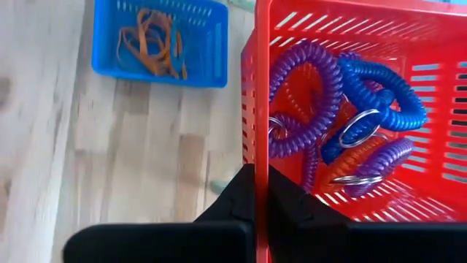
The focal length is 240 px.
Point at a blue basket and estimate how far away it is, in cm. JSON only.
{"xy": [200, 15], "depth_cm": 32.5}
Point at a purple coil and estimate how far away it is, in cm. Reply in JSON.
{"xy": [390, 156], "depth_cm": 16.0}
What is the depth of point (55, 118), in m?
0.27
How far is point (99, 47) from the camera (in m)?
0.25
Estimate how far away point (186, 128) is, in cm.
33.9
